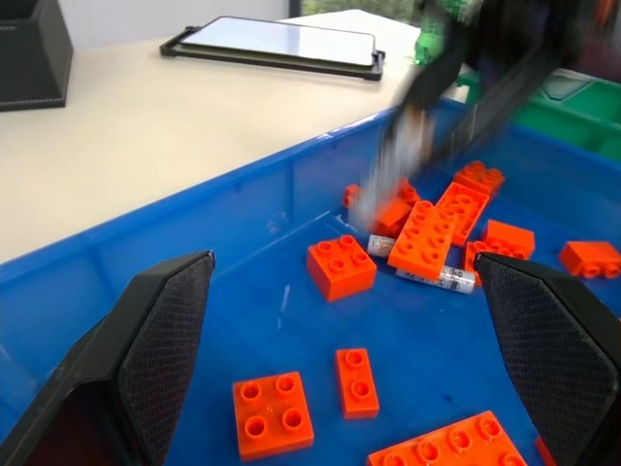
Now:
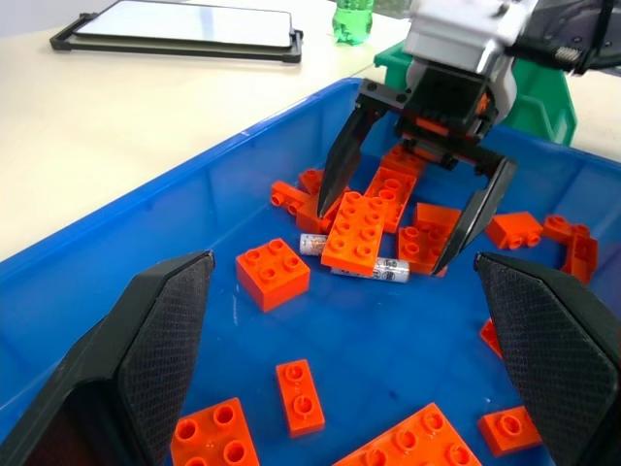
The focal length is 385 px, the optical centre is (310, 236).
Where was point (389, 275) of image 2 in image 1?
[454, 284]
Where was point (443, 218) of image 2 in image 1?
[514, 238]
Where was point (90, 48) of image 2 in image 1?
[192, 55]
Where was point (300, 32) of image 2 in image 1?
[382, 53]
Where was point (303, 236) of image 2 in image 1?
[372, 237]
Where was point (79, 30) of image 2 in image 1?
[184, 40]
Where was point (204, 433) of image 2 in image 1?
[265, 397]
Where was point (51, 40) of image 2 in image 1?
[161, 47]
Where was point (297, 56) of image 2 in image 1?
[378, 75]
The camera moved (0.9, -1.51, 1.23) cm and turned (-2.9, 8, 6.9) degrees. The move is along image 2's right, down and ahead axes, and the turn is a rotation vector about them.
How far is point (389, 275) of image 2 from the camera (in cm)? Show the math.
In image 1: (454, 284)
Lens distortion: small
With the camera's turn undone = (454, 284) rotated by (2.9, -8, -6.9) degrees = (398, 249)
Parallax in y = 249 - 275 = -26 px
Pixels from centre = 249 - 236 = 13 px
Depth = (focal length * move down - pixels from centre * move ahead) / parallax = (385 * (-1.51) - 13 * 1.23) / (-26) = (-581.35 - 15.99) / (-26) = -597.34 / (-26) = 23.0 cm
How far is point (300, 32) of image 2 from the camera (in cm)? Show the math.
In image 1: (382, 53)
Lens distortion: small
With the camera's turn undone = (382, 53) rotated by (2.9, -8, -6.9) degrees = (305, 27)
Parallax in x = 305 - 300 = 5 px, too small to triangulate
Depth by eye: about 56.9 cm
